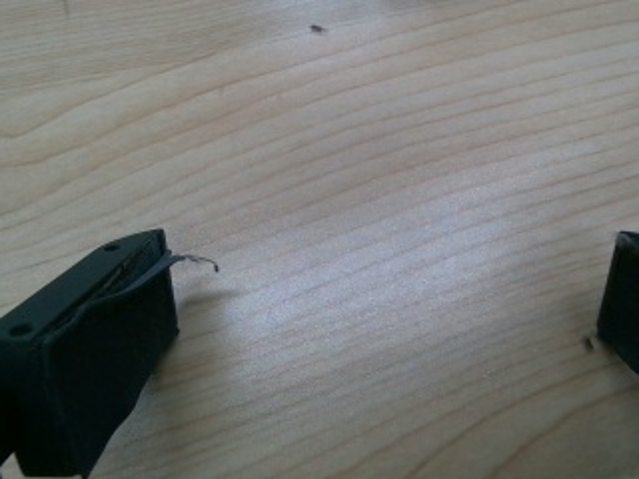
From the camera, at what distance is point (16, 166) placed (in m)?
0.140

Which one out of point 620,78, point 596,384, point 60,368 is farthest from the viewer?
point 620,78

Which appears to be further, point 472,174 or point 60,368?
point 472,174

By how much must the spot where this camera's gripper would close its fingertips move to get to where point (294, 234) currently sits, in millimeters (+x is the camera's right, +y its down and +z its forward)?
(-23, -9, 14)

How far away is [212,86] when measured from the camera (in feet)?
0.480

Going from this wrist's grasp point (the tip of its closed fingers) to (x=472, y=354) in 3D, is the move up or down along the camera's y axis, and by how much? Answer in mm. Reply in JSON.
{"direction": "down", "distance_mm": 23}

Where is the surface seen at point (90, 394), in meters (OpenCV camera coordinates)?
(-0.036, 0.024, 0.069)

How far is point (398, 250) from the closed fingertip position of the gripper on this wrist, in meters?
0.014

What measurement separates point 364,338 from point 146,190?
0.259 feet

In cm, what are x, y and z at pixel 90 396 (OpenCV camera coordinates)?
(-3.6, 2.5, 6.9)

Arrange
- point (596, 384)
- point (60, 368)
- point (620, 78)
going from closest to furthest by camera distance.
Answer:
point (60, 368)
point (596, 384)
point (620, 78)

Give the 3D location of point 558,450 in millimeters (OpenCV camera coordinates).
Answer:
(60, 53, 105)

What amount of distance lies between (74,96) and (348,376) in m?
0.127

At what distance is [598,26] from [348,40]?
0.088m

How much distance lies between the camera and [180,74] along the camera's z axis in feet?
0.488

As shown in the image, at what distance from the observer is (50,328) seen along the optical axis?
0.209 feet

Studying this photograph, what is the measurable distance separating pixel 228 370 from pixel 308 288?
30 mm

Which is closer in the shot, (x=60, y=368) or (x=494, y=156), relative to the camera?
(x=60, y=368)

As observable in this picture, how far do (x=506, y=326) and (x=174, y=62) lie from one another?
136 mm

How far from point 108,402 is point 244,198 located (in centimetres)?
7.1

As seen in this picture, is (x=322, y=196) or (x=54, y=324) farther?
(x=322, y=196)

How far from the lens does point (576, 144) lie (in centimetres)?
13.2

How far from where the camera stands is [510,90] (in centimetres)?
14.0

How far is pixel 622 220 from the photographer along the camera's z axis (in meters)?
0.123

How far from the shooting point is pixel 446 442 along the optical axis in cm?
10.7

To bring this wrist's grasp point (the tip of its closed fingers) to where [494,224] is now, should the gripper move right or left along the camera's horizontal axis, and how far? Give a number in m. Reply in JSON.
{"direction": "right", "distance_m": 0.036}

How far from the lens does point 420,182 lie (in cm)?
13.0
